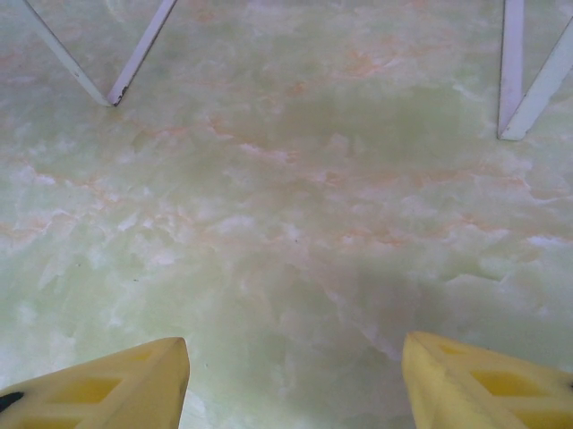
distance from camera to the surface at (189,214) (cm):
22
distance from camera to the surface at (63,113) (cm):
28
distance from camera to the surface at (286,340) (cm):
18
